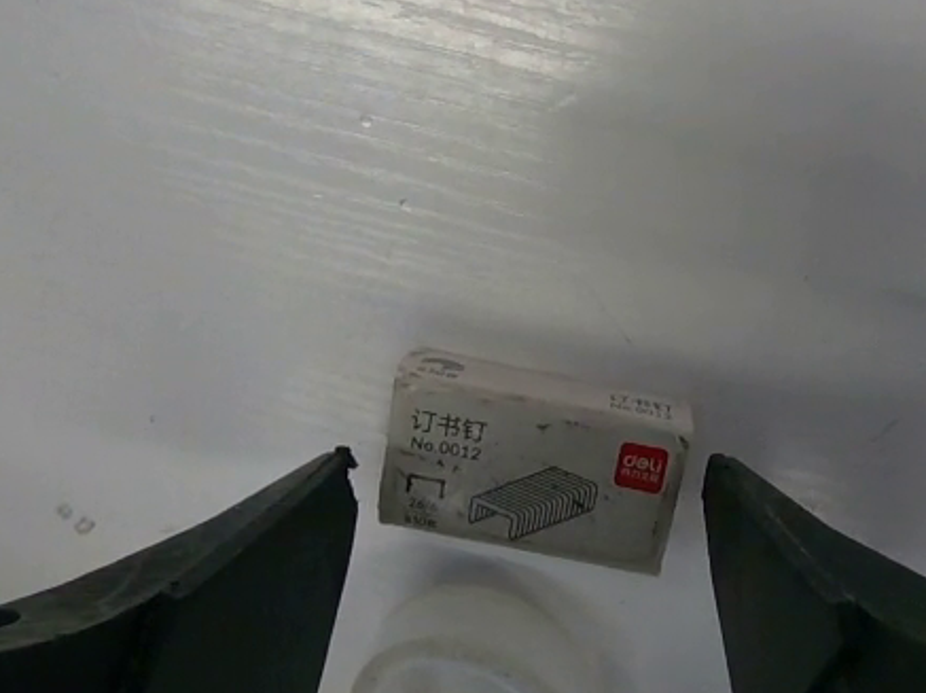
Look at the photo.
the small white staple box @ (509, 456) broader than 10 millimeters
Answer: Yep
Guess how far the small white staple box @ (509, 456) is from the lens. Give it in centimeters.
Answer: 14.7 centimeters
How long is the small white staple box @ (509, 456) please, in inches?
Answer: 2.1 inches
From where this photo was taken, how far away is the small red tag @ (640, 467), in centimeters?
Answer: 14.6 centimeters
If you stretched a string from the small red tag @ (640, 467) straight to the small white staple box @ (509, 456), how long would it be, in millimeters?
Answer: 23 millimeters
